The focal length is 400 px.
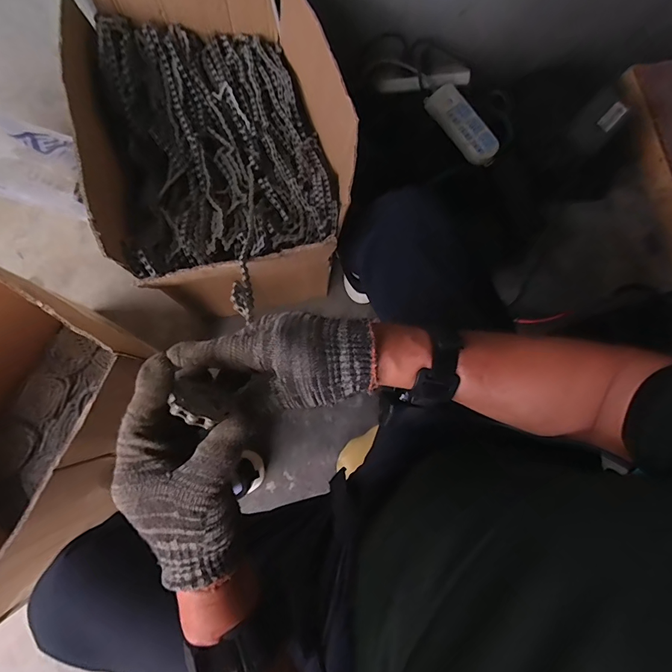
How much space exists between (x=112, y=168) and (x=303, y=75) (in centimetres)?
37.5

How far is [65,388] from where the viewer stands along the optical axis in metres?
0.81

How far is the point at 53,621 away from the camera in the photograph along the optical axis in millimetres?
374

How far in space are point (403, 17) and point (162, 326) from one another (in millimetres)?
844

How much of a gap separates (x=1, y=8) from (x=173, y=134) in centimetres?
31.2

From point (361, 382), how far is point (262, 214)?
42.5 centimetres

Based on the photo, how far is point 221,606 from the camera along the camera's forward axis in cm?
28.4

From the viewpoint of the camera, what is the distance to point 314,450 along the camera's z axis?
2.869ft

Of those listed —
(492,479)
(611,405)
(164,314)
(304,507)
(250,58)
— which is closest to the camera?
(611,405)

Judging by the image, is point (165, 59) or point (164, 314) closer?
point (165, 59)

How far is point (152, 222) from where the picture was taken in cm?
63.8

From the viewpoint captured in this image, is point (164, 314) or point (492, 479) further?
point (164, 314)

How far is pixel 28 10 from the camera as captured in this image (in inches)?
25.56

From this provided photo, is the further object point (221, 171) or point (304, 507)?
point (221, 171)

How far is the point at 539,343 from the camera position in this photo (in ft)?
1.10

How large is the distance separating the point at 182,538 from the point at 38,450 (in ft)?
2.28

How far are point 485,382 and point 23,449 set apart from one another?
87.3 centimetres

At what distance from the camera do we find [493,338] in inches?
13.86

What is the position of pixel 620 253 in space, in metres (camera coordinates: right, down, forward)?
(0.688, -0.200, 0.965)

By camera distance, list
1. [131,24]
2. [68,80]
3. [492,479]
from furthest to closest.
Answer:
[131,24]
[68,80]
[492,479]

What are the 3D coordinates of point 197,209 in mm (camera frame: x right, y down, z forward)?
(-226, -207, 650)

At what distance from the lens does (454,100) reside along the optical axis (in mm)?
837

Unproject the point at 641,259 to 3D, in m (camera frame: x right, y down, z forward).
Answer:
(0.741, -0.185, 0.966)
